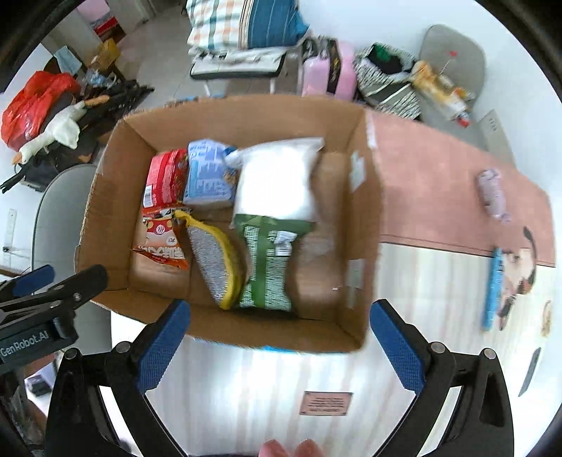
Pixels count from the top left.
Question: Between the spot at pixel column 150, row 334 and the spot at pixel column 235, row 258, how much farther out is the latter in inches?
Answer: 6.7

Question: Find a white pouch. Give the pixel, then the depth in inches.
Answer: column 278, row 179, 8.8in

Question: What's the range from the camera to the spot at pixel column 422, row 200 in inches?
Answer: 10.8

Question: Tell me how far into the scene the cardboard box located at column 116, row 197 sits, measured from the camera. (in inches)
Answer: 9.2

